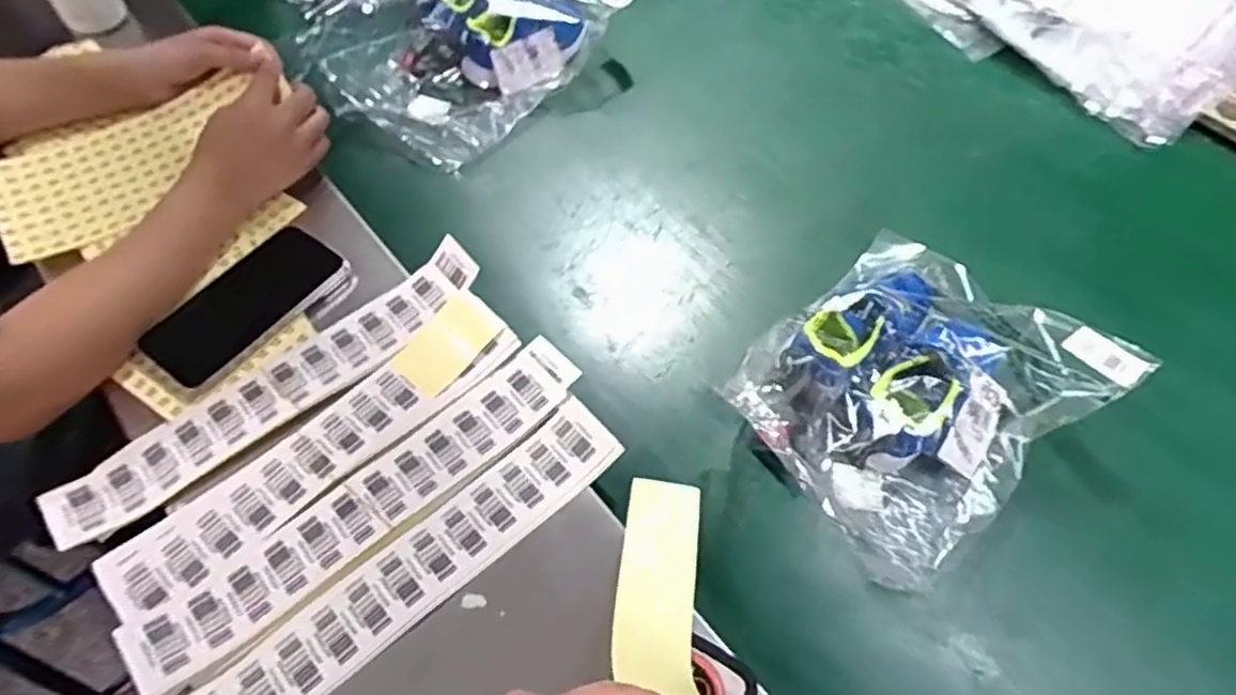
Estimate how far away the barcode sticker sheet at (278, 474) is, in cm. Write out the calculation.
Edge pixels: (109, 603), (497, 316)
True size: about 35.9 cm
Size in pixels = sqrt((497 - 109)^2 + (603 - 316)^2) = 483 px
Focal length: about 700 px
Depth = focal length * true size / size in pixels = 700 * 35.9 / 483 = 52.0 cm
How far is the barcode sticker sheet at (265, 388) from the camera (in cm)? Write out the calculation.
Edge pixels: (50, 534), (473, 263)
True size: about 38.8 cm
Size in pixels = sqrt((473 - 50)^2 + (534 - 263)^2) = 502 px
Depth = focal length * true size / size in pixels = 700 * 38.8 / 502 = 54.1 cm
